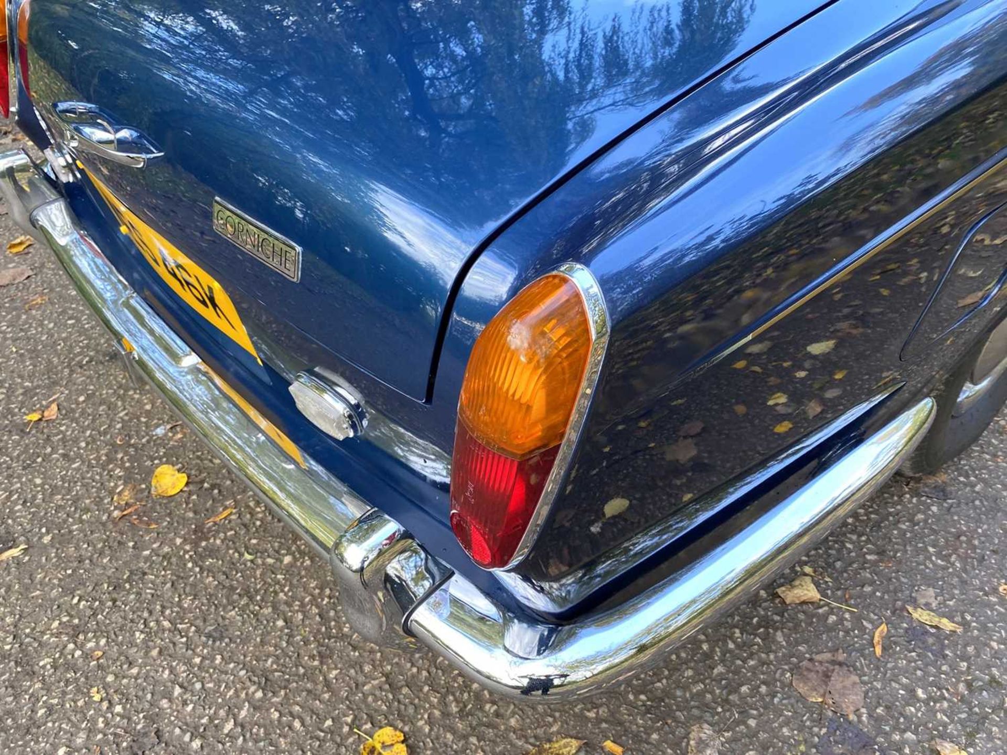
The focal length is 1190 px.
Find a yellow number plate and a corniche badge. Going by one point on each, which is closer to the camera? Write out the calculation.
Yellow number plate: at (179, 272), depth: about 145.1 cm
Corniche badge: at (258, 239), depth: about 121.8 cm
Comparison: 121.8 < 145.1
Answer: corniche badge
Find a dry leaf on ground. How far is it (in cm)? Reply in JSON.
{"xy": [830, 682], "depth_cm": 162.2}
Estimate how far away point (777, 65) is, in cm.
117.7
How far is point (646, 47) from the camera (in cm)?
120.2
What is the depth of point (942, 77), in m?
1.231
